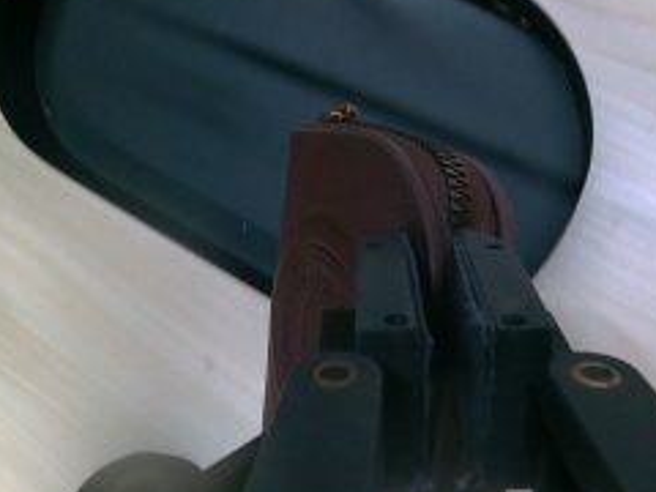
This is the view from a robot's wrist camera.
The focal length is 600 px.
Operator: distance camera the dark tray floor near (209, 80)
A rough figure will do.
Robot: 29 centimetres
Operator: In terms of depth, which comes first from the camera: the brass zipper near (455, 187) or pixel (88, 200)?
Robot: the brass zipper near (455, 187)
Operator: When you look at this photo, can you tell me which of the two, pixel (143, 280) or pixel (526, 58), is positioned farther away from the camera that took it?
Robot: pixel (143, 280)
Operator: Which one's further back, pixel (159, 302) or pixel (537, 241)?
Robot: pixel (159, 302)
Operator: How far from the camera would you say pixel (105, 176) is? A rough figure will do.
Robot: 31 centimetres
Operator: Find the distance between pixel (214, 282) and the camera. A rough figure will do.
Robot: 29 centimetres
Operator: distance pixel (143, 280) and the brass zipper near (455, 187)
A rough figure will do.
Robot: 22 centimetres
